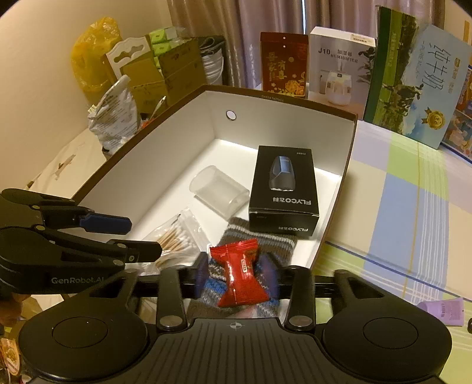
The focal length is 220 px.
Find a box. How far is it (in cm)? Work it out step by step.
Location: (284, 199)
Edges: (251, 189), (316, 194)
Size in pixels = √((316 - 251)² + (194 - 189)²) = 65 px
Physical size ≈ 7.6 cm
Distance from the camera = focal length × physical size / size in pixels = 220 × 7.6 / 65 = 25.7 cm
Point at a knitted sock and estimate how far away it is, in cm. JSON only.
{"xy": [280, 245], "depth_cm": 24.6}
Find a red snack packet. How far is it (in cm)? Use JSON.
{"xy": [236, 258], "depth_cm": 21.4}
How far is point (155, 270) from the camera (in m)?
0.25
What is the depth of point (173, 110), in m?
0.28
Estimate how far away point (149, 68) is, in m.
0.80
